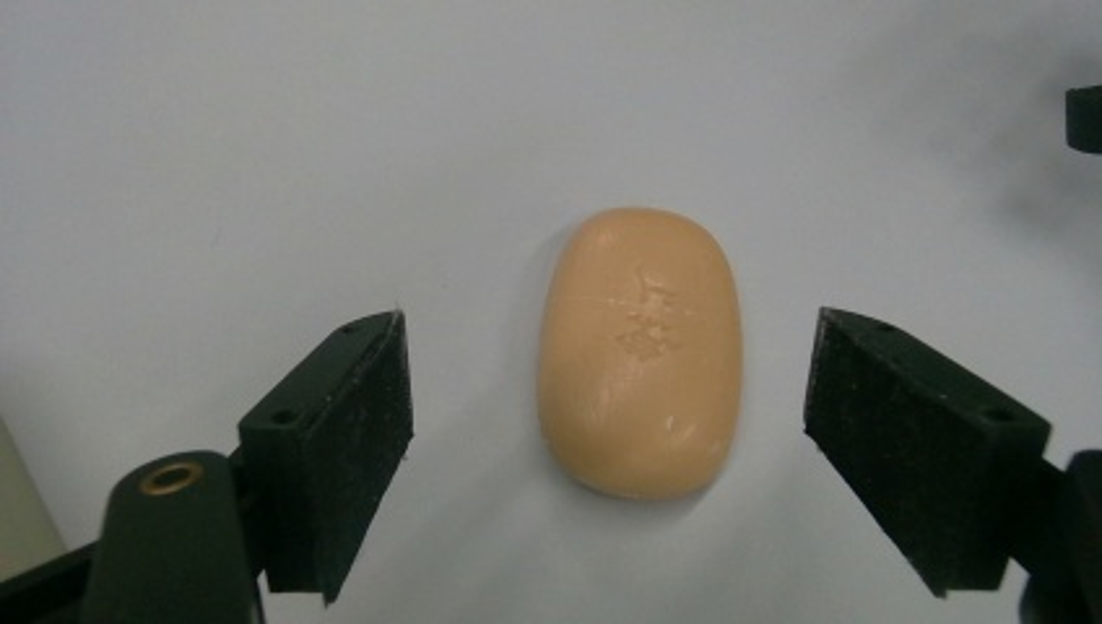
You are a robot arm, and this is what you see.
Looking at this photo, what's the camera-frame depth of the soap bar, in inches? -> 6.0
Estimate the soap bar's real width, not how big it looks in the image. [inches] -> 2.1
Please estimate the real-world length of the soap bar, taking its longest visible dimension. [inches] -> 3.4
